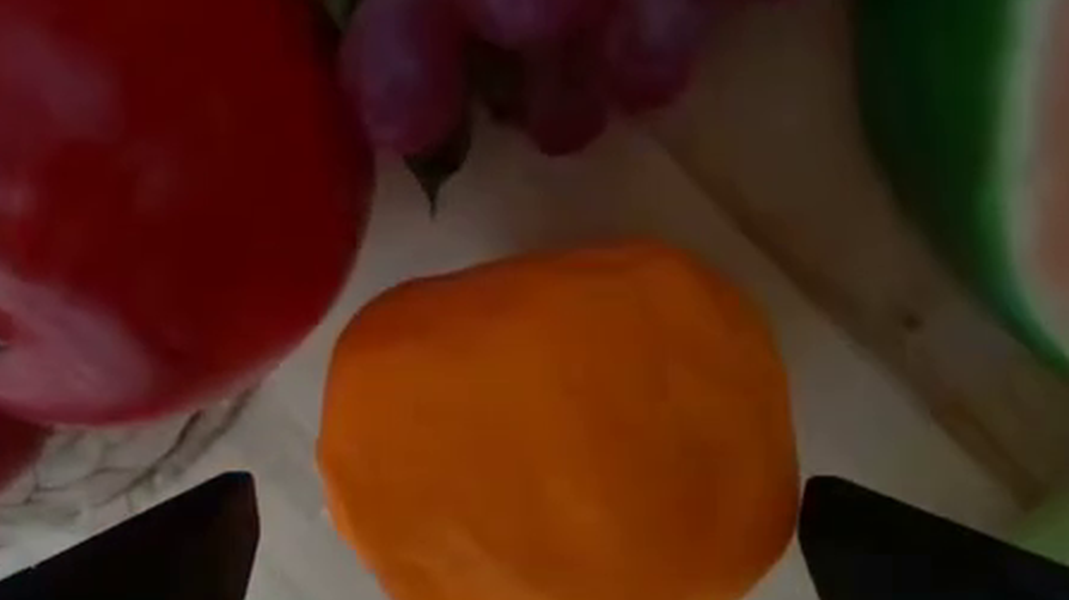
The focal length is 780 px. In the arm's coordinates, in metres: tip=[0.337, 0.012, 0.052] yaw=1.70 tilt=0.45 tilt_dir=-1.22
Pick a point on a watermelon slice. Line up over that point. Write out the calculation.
Watermelon slice: at (1048, 51)
Going straight down, the gripper lands at: (547, 515)
Error right in the picture ≈ 0.048 m
Error up in the picture ≈ 0.060 m
Picture right, in the arm's axes = (cos(yaw), sin(yaw)) = (cos(1.70), sin(1.70)) = (-0.129, 0.992)
Picture up, in the arm's axes = (-sin(yaw), cos(yaw)) = (-0.992, -0.129)
Move = error right × picture right + error up × picture up = 0.048 × (-0.129, 0.992) + 0.060 × (-0.992, -0.129) = (-0.066, 0.040) m
New position = tip + move = (0.337, 0.012) + (-0.066, 0.040) = (0.271, 0.052) m
Distance to move = √((-0.066)² + 0.040²) = 0.077 m
Lined up already (within 0.02 m)? 0.077 ≥ 0.02, so no
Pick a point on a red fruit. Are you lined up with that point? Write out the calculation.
Red fruit: at (58, 156)
Going straight down, the gripper lands at: (547, 515)
Error right in the picture ≈ -0.051 m
Error up in the picture ≈ 0.050 m
Picture right, in the arm's axes = (cos(yaw), sin(yaw)) = (cos(1.70), sin(1.70)) = (-0.129, 0.992)
Picture up, in the arm's axes = (-sin(yaw), cos(yaw)) = (-0.992, -0.129)
Move = error right × picture right + error up × picture up = -0.051 × (-0.129, 0.992) + 0.050 × (-0.992, -0.129) = (-0.043, -0.057) m
New position = tip + move = (0.337, 0.012) + (-0.043, -0.057) = (0.294, -0.045) m
Distance to move = √((-0.043)² + (-0.057)²) = 0.071 m
Lined up (within 0.02 m)? 0.071 ≥ 0.02, so no
